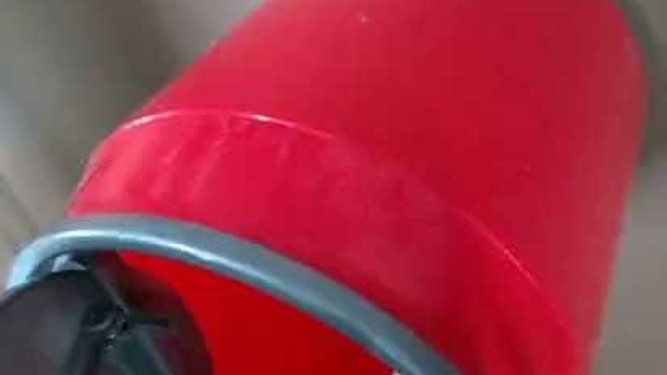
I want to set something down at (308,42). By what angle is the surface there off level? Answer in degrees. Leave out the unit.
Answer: 90
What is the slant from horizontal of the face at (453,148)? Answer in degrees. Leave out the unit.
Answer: 90
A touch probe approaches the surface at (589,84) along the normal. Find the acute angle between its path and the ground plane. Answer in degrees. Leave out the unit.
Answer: 1
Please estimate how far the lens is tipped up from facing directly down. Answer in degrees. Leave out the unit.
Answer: 47
